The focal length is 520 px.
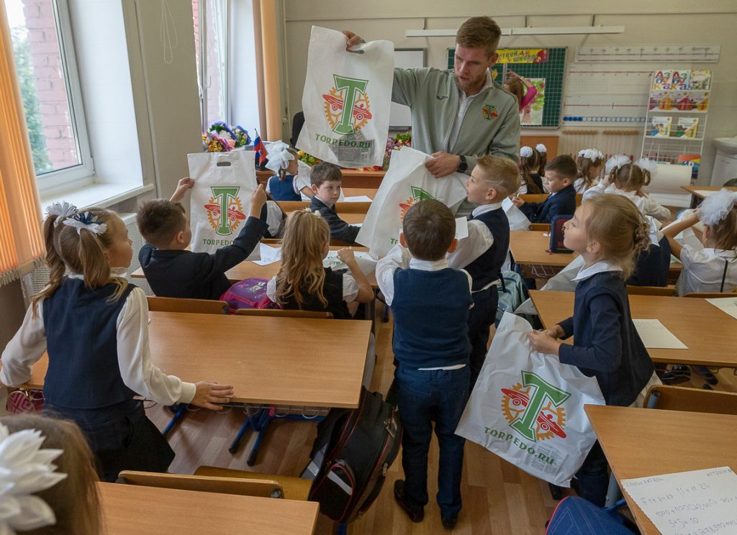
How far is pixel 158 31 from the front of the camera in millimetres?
3598

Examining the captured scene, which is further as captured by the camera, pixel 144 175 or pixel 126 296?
pixel 144 175

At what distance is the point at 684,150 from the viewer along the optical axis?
6941mm

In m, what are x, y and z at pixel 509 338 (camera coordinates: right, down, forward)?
(0.46, 0.23, 1.71)

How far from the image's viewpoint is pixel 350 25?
6.98 meters

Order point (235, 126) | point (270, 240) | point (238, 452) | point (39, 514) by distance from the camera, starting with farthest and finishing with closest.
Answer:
point (235, 126) > point (270, 240) > point (238, 452) > point (39, 514)

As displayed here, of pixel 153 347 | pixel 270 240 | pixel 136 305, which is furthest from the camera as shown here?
pixel 270 240

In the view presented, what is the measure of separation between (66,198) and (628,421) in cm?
316

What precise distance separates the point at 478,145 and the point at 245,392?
1456 millimetres

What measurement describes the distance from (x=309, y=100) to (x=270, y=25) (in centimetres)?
463

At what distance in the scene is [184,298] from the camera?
2.10 meters

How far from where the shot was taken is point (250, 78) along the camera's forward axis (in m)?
6.10

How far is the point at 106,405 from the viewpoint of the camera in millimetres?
1460

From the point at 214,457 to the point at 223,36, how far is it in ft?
16.3

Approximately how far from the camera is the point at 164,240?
2117 millimetres

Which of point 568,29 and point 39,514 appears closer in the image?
point 39,514

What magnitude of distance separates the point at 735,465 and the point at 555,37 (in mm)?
6647

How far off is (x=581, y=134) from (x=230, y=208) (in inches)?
235

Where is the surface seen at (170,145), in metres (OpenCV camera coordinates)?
(-1.47, -0.91, 3.85)

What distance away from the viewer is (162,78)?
3691mm

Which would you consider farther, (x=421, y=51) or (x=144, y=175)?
(x=421, y=51)

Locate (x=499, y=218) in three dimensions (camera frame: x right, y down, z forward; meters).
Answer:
(0.53, -0.20, 2.11)

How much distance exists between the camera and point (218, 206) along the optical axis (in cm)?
251
